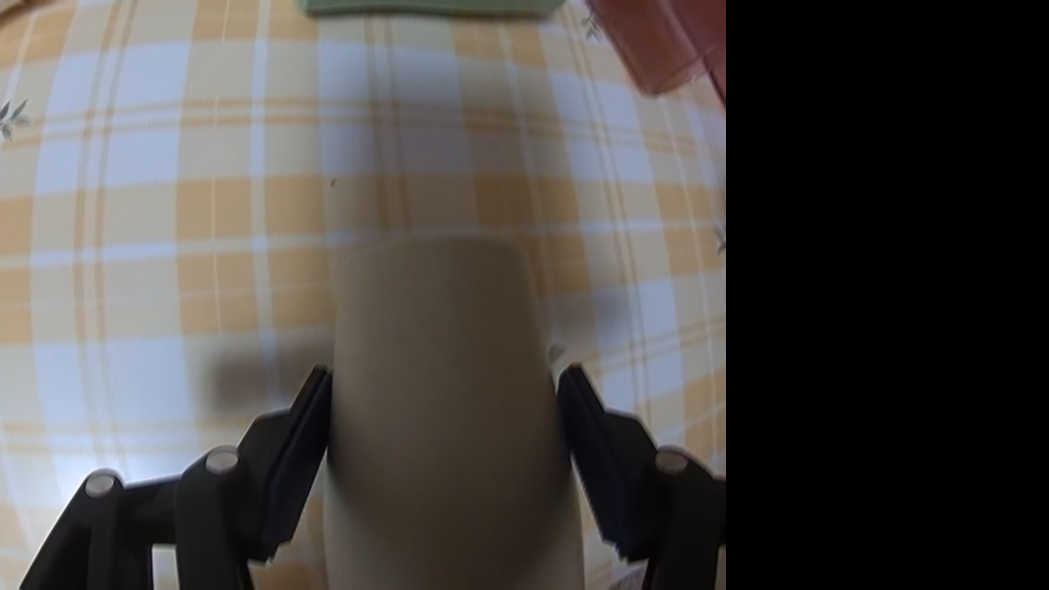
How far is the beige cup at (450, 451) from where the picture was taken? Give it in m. 0.080 m
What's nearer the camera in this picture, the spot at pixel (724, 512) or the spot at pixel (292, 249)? the spot at pixel (724, 512)
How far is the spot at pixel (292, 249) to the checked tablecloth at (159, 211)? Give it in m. 0.046 m
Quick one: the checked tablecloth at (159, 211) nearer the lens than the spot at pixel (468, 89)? yes
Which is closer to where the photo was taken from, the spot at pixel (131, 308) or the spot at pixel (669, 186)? the spot at pixel (131, 308)
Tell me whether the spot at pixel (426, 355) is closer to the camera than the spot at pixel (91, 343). yes
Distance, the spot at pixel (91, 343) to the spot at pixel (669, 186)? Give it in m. 0.260 m
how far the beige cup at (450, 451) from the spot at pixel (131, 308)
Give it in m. 0.104 m
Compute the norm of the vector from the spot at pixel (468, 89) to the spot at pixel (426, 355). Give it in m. 0.119 m
